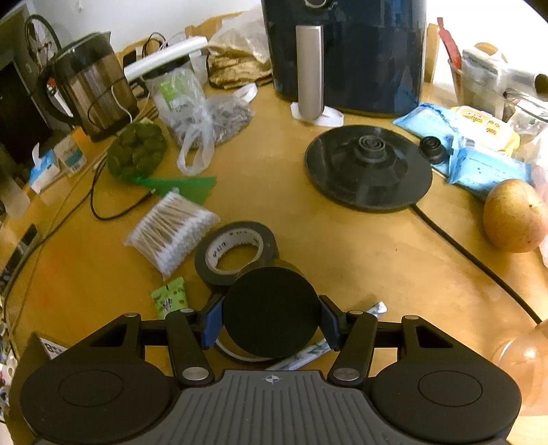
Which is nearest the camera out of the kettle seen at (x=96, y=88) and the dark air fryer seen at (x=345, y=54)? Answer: The dark air fryer is in front.
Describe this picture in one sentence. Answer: A black gripper is seen over a cluttered surface with kitchen appliances, a ring-shaped roll, plastic packaging and other small items.
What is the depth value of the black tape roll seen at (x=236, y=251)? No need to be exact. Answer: 9 inches, roughly.
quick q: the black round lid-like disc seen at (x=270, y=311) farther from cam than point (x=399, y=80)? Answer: No
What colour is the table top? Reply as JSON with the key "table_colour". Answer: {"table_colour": "light brown"}
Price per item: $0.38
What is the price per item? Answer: The price per item is $0.38.
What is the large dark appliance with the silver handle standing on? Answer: It is standing on the table.
